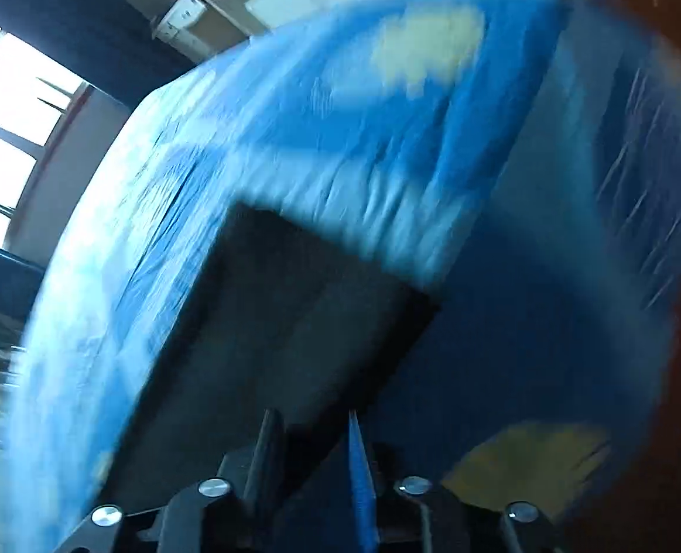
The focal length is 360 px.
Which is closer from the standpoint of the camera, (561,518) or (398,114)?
(561,518)

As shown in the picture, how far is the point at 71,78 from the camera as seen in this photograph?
2101 millimetres

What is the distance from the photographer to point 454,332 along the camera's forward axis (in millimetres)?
133

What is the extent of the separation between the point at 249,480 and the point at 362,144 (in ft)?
0.639

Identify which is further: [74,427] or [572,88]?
[74,427]

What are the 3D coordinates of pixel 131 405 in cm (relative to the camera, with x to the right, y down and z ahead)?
(-18.7, 11.0, 26.6)

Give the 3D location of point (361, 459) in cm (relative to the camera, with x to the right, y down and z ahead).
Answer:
(0.6, 4.9, 8.8)

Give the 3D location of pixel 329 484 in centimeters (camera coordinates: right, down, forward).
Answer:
(-0.4, 8.9, 13.5)

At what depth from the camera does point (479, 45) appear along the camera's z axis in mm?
192

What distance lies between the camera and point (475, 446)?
0.109m

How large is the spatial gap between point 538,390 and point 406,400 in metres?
0.052

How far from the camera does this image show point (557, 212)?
4.99 inches

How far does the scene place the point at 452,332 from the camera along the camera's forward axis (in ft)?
0.439

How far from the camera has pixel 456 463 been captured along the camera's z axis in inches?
4.32

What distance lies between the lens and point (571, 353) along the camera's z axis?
10.3cm

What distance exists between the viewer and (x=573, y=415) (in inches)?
3.68

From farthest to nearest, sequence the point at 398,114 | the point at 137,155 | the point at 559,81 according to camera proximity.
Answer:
the point at 137,155 > the point at 398,114 > the point at 559,81

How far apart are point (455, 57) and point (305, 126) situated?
0.416 ft

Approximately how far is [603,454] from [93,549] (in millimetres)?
141

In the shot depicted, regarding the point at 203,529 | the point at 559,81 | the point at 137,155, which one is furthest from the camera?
the point at 137,155

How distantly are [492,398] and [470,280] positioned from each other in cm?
4.8

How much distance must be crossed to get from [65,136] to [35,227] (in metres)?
0.825

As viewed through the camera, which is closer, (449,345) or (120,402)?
(449,345)
